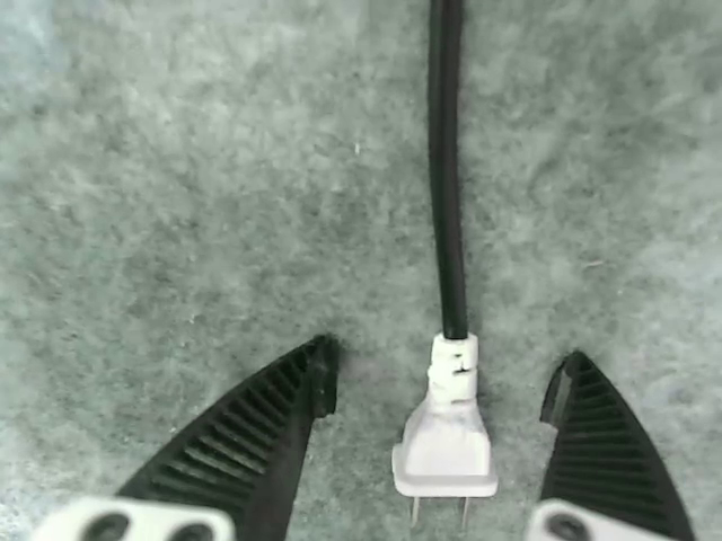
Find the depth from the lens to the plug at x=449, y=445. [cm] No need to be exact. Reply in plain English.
From the viewpoint of this photo, the plug at x=449, y=445 is 11 cm away.
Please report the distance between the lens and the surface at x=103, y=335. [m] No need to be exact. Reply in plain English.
Along the camera's viewing axis, the surface at x=103, y=335 is 0.12 m out.
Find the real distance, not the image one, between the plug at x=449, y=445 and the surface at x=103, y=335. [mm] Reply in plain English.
Between the plug at x=449, y=445 and the surface at x=103, y=335, the distance is 83 mm.
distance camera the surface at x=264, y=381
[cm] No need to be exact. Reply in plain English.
Seen from the camera, the surface at x=264, y=381 lies at a depth of 11 cm.
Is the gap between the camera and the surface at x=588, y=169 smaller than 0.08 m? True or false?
false
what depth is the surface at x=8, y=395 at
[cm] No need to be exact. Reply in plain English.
The camera is separated from the surface at x=8, y=395 by 13 cm.
